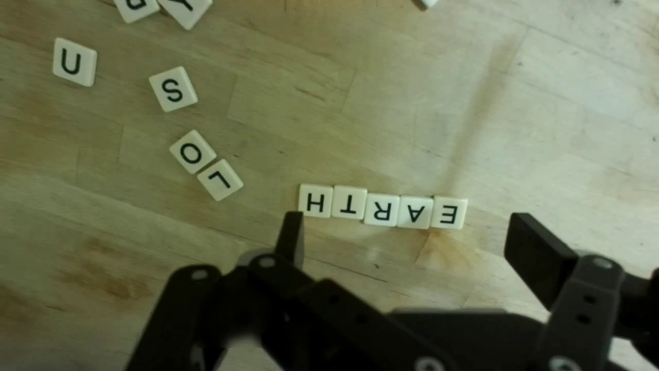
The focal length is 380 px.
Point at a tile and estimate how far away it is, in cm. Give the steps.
Pixel: (74, 57)
Opposite edges: (67, 79), (80, 45)
Size in the image = sqrt((80 - 67)^2 + (79 - 45)^2) = 36 px
Real size: about 1.9 cm
Distance = focal length * real size / size in the image = 380 * 1.9 / 36 = 20.1 cm
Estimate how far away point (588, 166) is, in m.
0.203
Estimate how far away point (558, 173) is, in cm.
20.5
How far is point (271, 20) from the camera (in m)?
0.181
